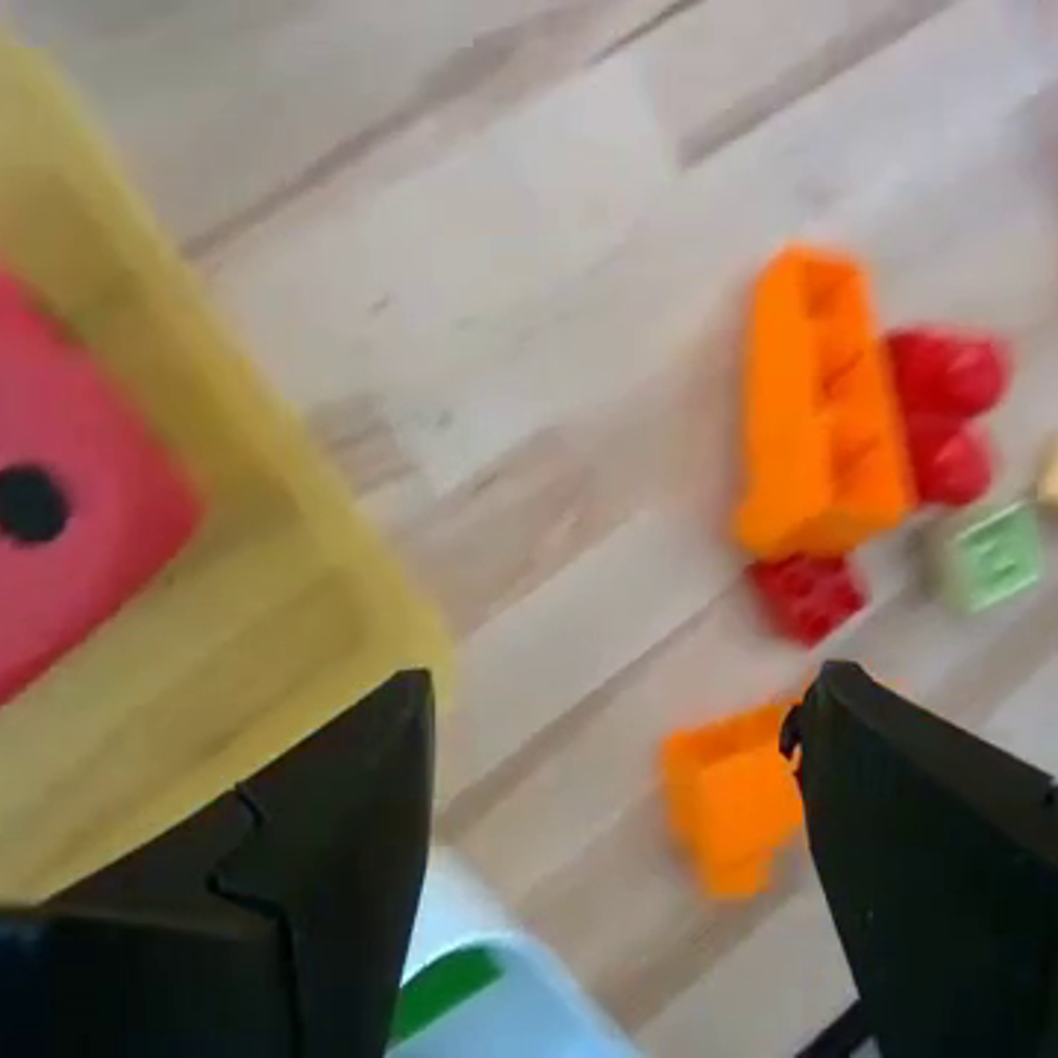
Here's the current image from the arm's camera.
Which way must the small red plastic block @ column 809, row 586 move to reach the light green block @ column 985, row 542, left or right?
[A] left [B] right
[B] right
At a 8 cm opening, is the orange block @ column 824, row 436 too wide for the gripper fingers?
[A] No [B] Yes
[A] No
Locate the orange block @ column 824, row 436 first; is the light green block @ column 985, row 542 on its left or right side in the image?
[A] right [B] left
[A] right
